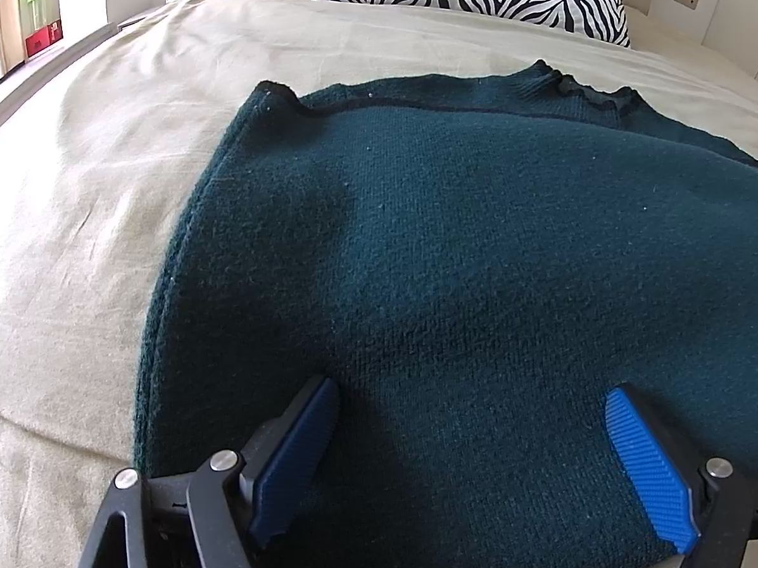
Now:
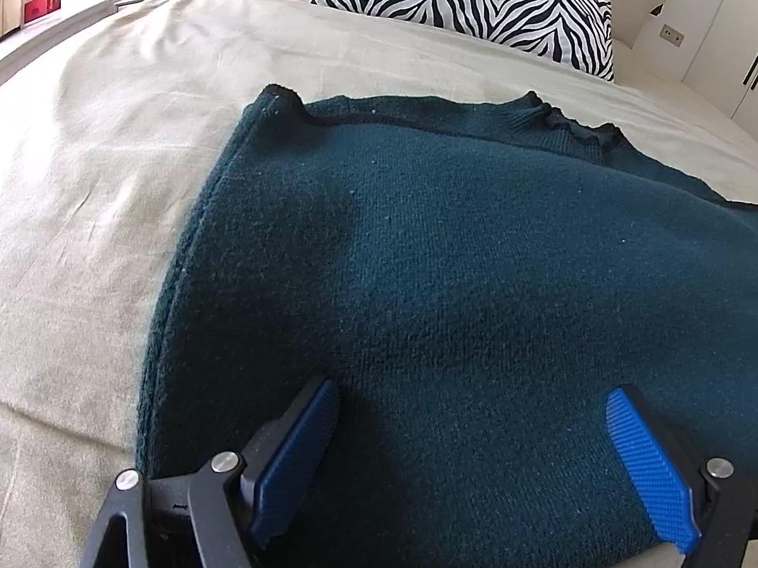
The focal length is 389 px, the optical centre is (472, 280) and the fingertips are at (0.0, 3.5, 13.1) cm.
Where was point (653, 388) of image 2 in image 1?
[684, 372]
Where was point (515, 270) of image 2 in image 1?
[521, 250]
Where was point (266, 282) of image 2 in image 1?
[255, 286]
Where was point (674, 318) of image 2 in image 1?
[706, 291]
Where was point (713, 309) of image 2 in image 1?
[750, 278]
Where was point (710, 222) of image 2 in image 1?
[742, 182]
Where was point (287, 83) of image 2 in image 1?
[281, 79]
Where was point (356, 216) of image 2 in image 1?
[349, 208]
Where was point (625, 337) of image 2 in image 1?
[650, 316]
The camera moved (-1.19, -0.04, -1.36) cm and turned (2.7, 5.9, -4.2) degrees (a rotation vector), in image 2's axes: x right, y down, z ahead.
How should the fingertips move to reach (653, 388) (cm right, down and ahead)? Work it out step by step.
Match in image 1: (684, 372)
Lens distortion: too large to triangulate
Estimated depth ≈ 13.7 cm
Right of the camera ≈ 7.1 cm
Down from the camera ≈ 4.2 cm
From the fingertips = (right, down, depth) - fingertips = (7.1, 4.2, 13.7) - (0.0, 3.5, 13.1) = (7.1, 0.7, 0.6) cm
Between the fingers? no
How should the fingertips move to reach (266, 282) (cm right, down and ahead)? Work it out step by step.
Match in image 1: (255, 286)
Lens distortion: large, but it mostly cancels out here
Corrected for the turn = (255, 286) rotated by (-2.7, -5.9, 4.2) degrees = (198, 287)
Parallax in x = 198 - 266 = -68 px
Pixels from centre = 198 - 472 = -274 px
Depth = (focal length · move right - pixels from centre · move ahead) / parallax = (389 · (-1.19) - (-274) · (-1.36)) / (-68) = (-462.91 - 372.64) / (-68) = -835.55 / (-68) = 12.3 cm
Right of the camera ≈ -7.3 cm
Down from the camera ≈ 0.1 cm
From the fingertips = (right, down, depth) - fingertips = (-7.3, 0.1, 12.3) - (0.0, 3.5, 13.1) = (-7.3, -3.4, -0.8) cm
Between the fingers? no
